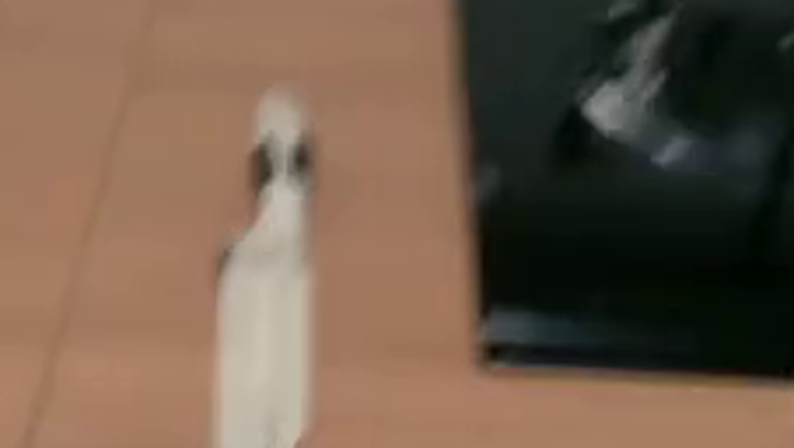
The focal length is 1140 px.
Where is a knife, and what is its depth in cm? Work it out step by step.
Location: (267, 292)
Endpoints: (218, 299), (312, 302)
Span in the image = √((312 - 218)² + (302 - 299)²) = 94 px
Actual span ≈ 4.5 cm
Depth = focal length × actual span / span in the image = 1140 × 4.5 / 94 = 54.6 cm
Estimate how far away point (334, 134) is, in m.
0.650
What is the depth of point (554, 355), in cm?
54.3
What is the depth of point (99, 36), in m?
0.711
